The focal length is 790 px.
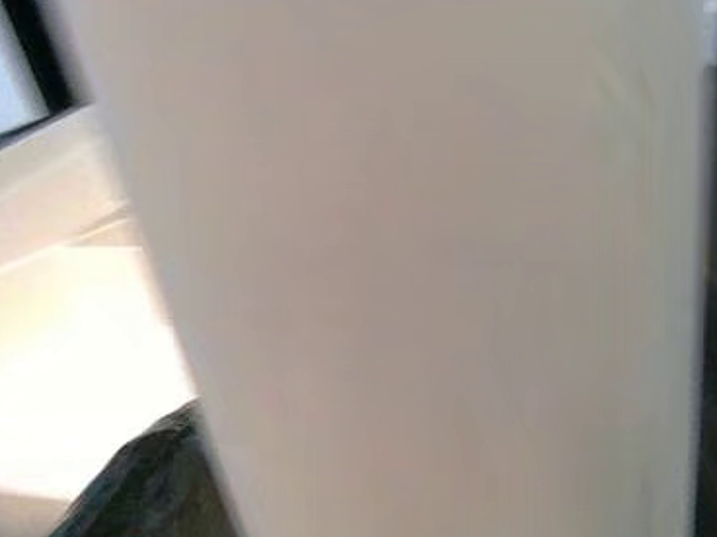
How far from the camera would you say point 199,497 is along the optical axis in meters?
0.072

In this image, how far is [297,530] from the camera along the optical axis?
6.8 centimetres

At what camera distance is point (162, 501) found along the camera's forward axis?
70 mm

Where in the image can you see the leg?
(414, 242)

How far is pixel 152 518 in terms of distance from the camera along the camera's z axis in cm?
6.9

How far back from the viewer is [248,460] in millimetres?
68

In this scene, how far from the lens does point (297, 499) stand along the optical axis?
0.215ft
